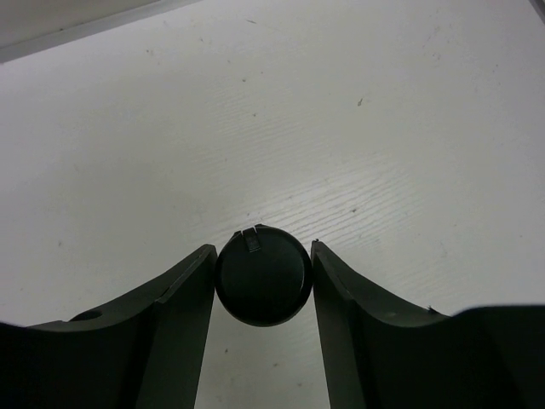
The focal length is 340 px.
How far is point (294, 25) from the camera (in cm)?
28.8
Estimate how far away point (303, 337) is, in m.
0.232
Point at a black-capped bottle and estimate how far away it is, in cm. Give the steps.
Location: (262, 290)
Edge pixels: (248, 324), (279, 229)
Size in pixels = sqrt((279 - 248)^2 + (324 - 229)^2) = 100 px
Physical size: about 3.9 cm
Depth = focal length * physical size / size in pixels = 340 * 3.9 / 100 = 13.3 cm
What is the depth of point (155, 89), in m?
0.271
